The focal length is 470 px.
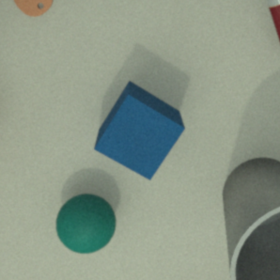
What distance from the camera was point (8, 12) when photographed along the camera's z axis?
321mm

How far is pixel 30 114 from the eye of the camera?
13.52 inches

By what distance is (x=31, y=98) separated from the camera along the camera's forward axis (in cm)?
34.0

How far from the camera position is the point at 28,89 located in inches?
13.30

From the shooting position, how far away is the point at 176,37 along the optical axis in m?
0.326

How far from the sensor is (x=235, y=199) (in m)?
0.311

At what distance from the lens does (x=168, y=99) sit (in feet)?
1.116

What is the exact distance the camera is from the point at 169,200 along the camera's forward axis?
366mm
